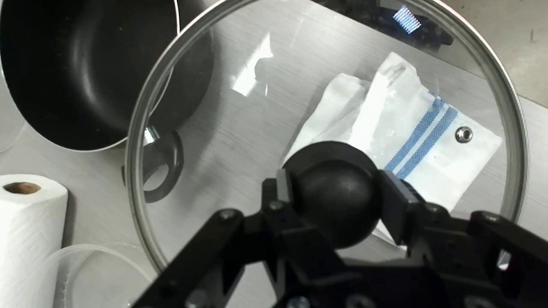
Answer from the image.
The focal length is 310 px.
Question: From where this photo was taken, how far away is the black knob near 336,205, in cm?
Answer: approximately 15.3cm

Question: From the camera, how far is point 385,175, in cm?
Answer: approximately 16.0cm

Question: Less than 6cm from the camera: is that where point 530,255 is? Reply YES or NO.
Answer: NO

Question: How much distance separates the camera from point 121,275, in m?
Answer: approximately 0.475m

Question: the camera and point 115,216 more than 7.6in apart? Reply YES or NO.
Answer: YES

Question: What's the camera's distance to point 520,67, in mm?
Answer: approximately 1121mm

